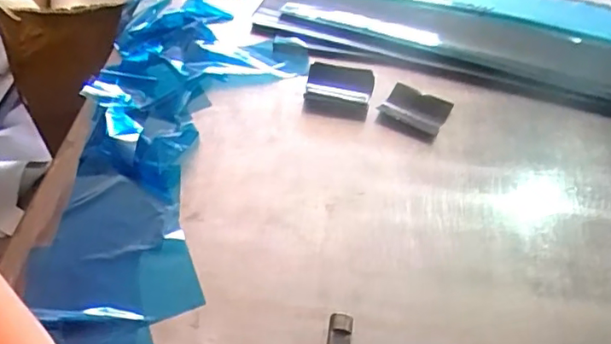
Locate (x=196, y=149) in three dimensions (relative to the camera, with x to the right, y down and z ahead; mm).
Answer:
(-102, -21, 543)

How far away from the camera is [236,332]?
0.416 metres

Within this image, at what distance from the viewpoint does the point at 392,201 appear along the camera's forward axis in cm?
49.4

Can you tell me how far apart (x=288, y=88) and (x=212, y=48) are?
109 millimetres

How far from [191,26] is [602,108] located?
436 millimetres

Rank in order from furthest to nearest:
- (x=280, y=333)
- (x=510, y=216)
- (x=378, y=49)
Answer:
(x=378, y=49)
(x=510, y=216)
(x=280, y=333)

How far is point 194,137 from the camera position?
1.800 ft

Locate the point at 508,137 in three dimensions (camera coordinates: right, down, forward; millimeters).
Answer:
(187, -32, 534)

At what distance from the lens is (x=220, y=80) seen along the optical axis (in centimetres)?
61.1

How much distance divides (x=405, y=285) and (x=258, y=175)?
166 mm

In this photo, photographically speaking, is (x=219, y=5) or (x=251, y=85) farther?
(x=219, y=5)

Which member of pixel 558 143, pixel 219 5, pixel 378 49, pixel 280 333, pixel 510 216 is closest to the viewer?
pixel 280 333

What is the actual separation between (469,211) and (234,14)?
0.401 m

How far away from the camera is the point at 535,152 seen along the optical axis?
0.515 metres

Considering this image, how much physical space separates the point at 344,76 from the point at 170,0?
0.264 m

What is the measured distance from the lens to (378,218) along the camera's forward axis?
0.483m

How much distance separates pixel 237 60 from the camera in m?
0.625

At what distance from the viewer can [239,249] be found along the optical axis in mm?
471

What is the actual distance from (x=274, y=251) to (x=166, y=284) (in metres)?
0.087

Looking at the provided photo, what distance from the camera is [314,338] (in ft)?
1.354

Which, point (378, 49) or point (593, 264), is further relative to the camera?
point (378, 49)

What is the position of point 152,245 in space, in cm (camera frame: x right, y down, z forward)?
(-12.3, 5.9, 46.5)

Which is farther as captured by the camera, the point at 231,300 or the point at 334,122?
the point at 334,122
